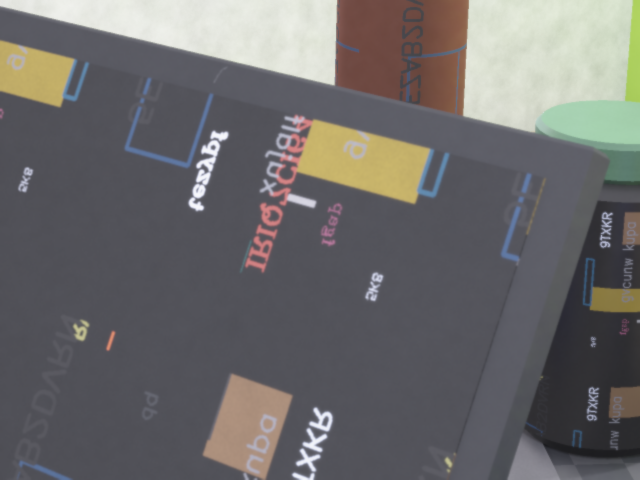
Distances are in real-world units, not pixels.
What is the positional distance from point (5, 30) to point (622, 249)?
27.4 cm

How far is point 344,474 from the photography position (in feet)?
1.44

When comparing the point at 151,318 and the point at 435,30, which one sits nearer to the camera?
the point at 151,318

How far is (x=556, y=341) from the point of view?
73.6cm

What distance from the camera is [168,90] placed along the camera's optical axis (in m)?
0.49

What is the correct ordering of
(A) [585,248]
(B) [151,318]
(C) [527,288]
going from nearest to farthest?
(C) [527,288], (B) [151,318], (A) [585,248]

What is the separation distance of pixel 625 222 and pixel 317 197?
0.28 meters

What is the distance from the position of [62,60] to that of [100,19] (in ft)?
9.77

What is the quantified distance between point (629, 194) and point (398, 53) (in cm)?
29.9

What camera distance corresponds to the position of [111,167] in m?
0.49

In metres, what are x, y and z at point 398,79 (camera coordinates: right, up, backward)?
(0.039, 0.079, -0.997)

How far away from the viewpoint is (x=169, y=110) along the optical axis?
489 mm

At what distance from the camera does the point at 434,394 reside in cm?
43.1

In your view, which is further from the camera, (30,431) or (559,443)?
(559,443)

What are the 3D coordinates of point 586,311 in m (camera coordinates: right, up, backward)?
(0.095, -0.026, -0.727)

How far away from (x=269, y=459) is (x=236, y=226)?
56 millimetres

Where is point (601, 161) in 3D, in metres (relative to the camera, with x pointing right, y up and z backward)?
(0.059, 0.017, -0.427)

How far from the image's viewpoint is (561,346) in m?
0.73

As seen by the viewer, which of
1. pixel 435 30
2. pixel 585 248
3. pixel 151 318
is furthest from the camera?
pixel 435 30

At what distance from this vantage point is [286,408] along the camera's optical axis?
45.1 cm

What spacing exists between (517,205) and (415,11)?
56.5 centimetres

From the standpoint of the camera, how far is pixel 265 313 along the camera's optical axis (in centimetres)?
46.0

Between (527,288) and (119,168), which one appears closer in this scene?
(527,288)
